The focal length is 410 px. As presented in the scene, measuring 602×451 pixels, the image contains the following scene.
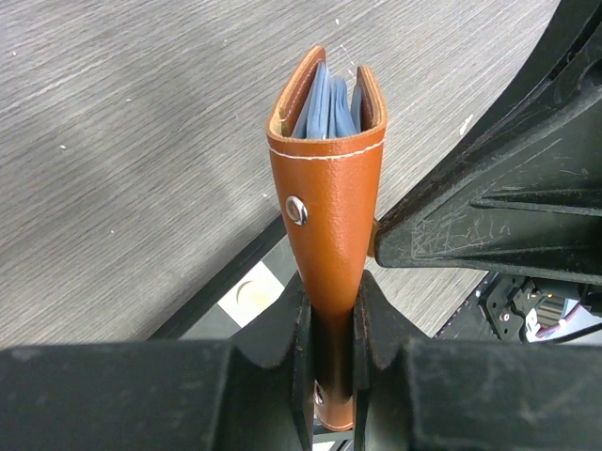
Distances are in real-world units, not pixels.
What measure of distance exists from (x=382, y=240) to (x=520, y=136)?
50mm

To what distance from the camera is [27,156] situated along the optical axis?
0.229 m

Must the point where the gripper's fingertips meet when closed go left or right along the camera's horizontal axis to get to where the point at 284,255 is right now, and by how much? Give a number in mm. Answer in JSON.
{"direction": "left", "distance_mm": 21}

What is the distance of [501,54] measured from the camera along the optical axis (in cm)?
40.7

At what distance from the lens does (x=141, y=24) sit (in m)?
0.249

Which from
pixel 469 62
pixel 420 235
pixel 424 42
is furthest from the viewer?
pixel 469 62

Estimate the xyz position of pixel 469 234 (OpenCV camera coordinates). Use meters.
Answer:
(0.055, 0.003, 0.127)

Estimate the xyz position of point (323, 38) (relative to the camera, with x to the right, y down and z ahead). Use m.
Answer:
(0.017, -0.141, 0.306)

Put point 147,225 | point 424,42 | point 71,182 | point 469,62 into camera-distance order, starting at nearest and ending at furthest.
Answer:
1. point 71,182
2. point 147,225
3. point 424,42
4. point 469,62

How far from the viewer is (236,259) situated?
28.0cm

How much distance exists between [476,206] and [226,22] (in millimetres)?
223

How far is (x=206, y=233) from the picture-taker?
0.277m

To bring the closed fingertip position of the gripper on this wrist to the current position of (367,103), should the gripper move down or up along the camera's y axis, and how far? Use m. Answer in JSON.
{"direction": "up", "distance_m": 0.049}

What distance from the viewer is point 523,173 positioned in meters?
0.116

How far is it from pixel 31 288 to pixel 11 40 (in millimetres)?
130

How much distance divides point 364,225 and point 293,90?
0.039 m

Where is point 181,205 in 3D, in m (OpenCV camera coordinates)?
(-0.076, -0.013, 0.268)

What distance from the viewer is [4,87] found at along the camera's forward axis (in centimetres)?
22.2

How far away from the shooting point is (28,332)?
9.25 inches

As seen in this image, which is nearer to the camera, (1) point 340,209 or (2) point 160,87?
(1) point 340,209

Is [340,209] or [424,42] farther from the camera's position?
[424,42]

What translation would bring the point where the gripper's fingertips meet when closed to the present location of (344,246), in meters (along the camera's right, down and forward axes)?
(-0.001, -0.014, -0.058)

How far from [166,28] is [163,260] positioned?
143mm

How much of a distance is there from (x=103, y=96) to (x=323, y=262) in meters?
0.207

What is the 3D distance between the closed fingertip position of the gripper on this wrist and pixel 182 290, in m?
0.153

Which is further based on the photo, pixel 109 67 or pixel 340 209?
pixel 109 67

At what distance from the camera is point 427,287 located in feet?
1.246
